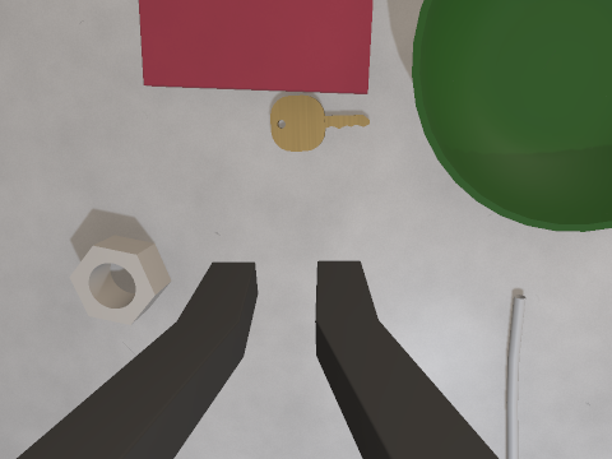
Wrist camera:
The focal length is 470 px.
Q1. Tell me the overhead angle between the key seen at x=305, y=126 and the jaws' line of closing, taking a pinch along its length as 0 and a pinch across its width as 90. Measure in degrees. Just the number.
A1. 1

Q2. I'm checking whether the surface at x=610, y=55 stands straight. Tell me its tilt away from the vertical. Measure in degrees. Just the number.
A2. 90

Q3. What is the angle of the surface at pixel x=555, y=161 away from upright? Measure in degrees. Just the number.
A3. 56

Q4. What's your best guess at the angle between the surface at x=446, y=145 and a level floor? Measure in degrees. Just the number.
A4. 66

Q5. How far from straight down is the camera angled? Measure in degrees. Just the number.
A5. 16

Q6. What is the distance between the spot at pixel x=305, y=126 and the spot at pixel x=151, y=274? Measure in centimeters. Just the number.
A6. 11

